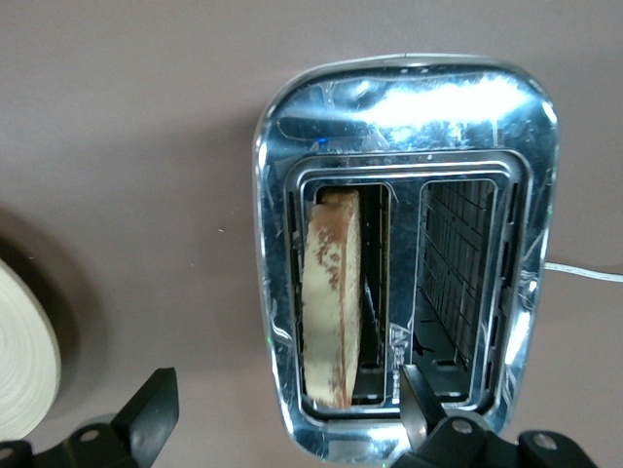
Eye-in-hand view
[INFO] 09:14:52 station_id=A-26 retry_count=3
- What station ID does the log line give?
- The station ID in the log line is A-26.
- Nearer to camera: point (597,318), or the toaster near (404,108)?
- the toaster near (404,108)
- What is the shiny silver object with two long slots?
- A toaster
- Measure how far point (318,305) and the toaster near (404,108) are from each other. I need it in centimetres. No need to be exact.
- 10 centimeters
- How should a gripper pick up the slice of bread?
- Hold it lightly by its upper end and lift it straight out so it doesn't get squashed or torn.
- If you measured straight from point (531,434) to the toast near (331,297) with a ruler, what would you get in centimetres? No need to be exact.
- 9 centimeters
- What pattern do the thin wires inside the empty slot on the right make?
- A grid
